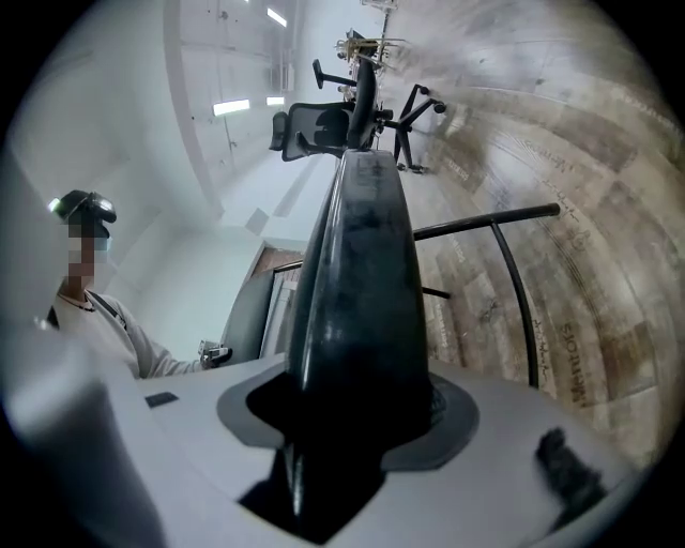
i need the depth for the spot at <255, 242>
In centimeters, please. Answer in JSON.

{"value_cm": 197.4}

Is the spot at <482, 180> in front of the spot at <293, 231>, as seen from the camera? Answer in JSON.

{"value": true}

Compare the depth of the spot at <328, 132> and the spot at <213, 273>. Which is farther? Answer in JSON.

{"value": "spot at <213, 273>"}

Where along the depth axis is the spot at <409, 174>, counting from the camera? In centimeters, please. Answer in JSON.

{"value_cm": 107.6}

how far away is the spot at <486, 248> from the camera in this shot
In centimeters, please. Answer in JSON.

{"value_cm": 39.9}

What distance separates the spot at <486, 248> from the spot at <213, 273>? In centimeters, please. Answer in JSON.

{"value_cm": 236.4}

